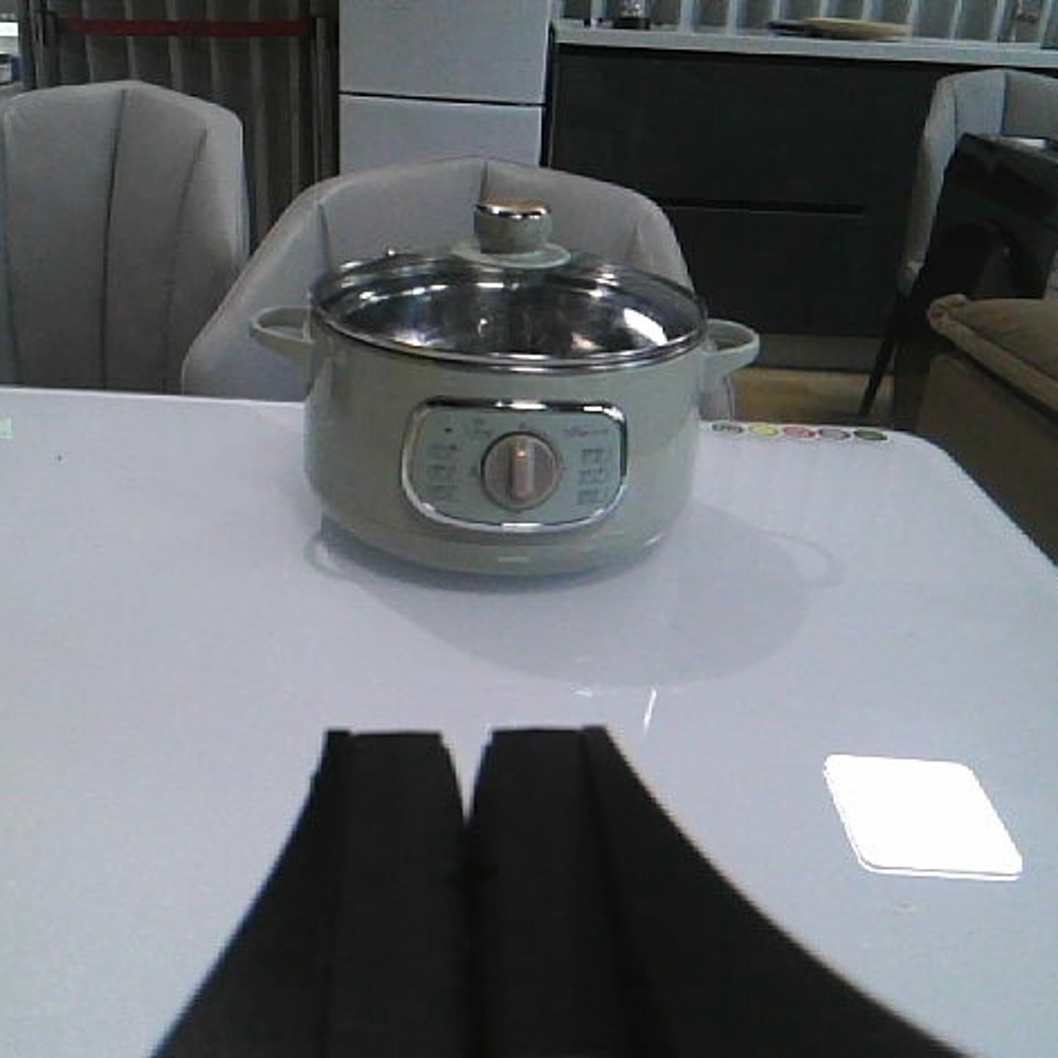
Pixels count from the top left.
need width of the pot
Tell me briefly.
Best guess: 24.8 centimeters.
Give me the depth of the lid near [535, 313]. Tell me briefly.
Maybe 64.2 centimeters.
